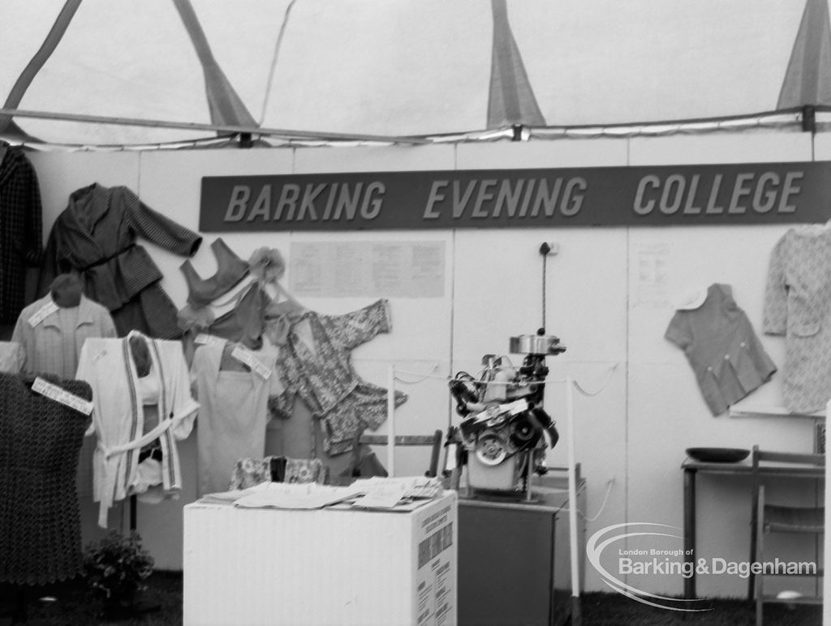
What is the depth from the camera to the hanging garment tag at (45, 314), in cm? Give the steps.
Edges: (29, 324), (56, 303)
Real span parallel to the image plane ≈ 17.7 cm
Span in pixels = sqrt((56 - 29)^2 + (324 - 303)^2) = 34 px
Focal length ≈ 1050 px
Distance from the camera = focal length * real span / span in pixels = 1050 * 17.7 / 34 = 546.6 cm
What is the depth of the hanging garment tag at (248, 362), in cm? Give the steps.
Edges: (233, 347), (270, 375)
Real span parallel to the image plane ≈ 24.7 cm
Span in pixels = sqrt((270 - 233)^2 + (375 - 347)^2) = 46 px
Distance from the camera = focal length * real span / span in pixels = 1050 * 24.7 / 46 = 563.8 cm
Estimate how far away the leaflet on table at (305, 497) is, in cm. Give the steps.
Edges: (240, 492), (359, 494)
Real span parallel to the image plane ≈ 31.3 cm
Span in pixels = sqrt((359 - 240)^2 + (494 - 492)^2) = 119 px
Distance from the camera = focal length * real span / span in pixels = 1050 * 31.3 / 119 = 276.2 cm
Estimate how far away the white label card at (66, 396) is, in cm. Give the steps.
Edges: (32, 382), (92, 410)
Real span parallel to the image plane ≈ 27.7 cm
Span in pixels = sqrt((92 - 32)^2 + (410 - 382)^2) = 66 px
Distance from the camera = focal length * real span / span in pixels = 1050 * 27.7 / 66 = 440.7 cm
